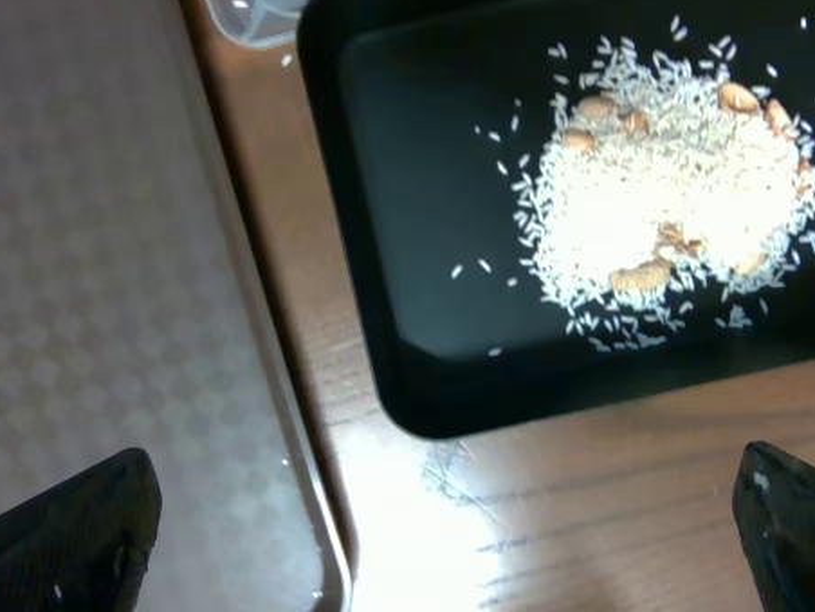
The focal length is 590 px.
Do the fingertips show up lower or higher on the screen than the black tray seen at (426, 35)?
lower
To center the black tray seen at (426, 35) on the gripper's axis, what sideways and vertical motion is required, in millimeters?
5 left / 64 up
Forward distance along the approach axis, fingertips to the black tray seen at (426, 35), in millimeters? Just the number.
212
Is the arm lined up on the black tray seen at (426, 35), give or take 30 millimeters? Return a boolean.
false
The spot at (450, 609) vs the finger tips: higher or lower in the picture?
lower
